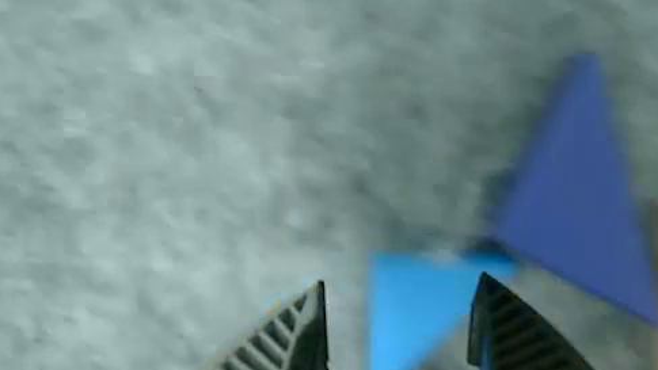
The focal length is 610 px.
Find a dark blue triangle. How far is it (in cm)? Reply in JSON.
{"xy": [569, 213], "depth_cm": 14.0}
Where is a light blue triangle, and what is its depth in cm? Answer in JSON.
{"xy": [421, 294], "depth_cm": 14.9}
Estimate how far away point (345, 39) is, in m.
0.139
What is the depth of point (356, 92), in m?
0.141
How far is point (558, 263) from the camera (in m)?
0.142
